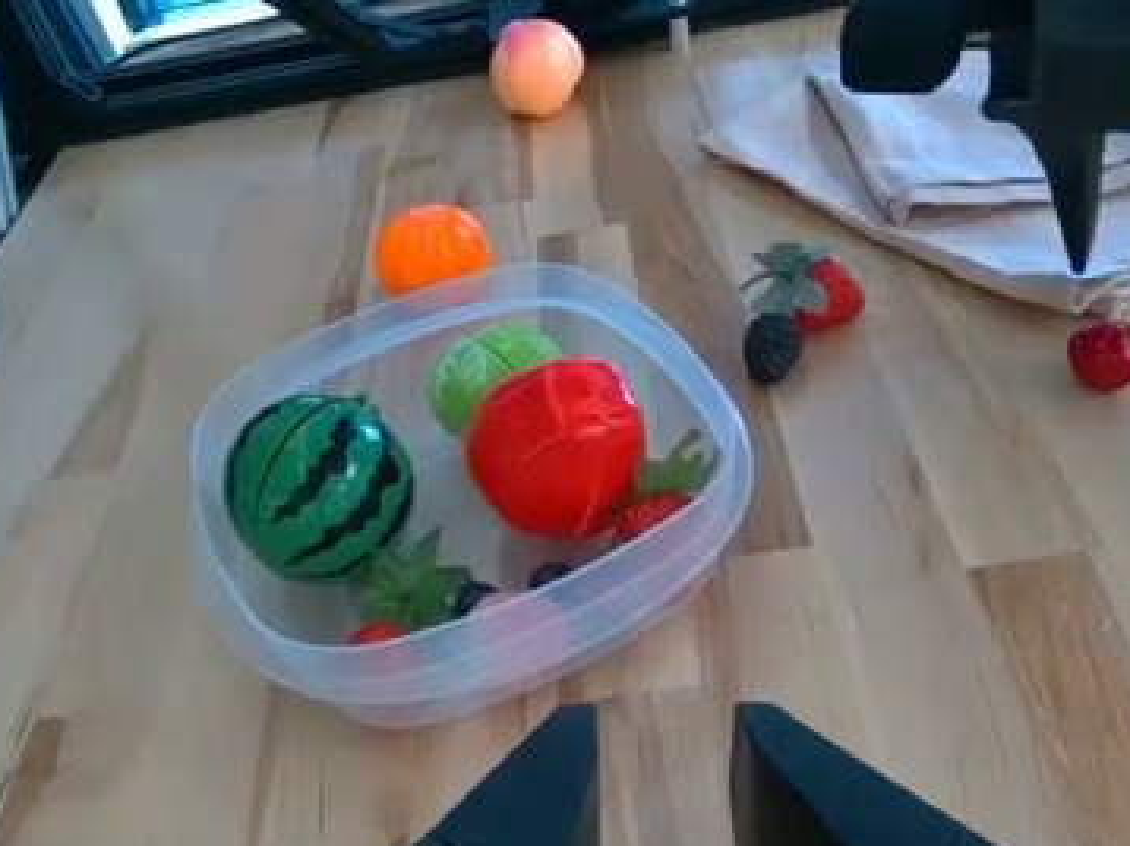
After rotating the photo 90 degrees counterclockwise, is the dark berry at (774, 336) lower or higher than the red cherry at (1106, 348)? lower
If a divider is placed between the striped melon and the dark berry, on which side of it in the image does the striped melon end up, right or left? left
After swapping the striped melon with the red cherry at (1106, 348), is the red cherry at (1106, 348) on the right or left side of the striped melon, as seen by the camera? left
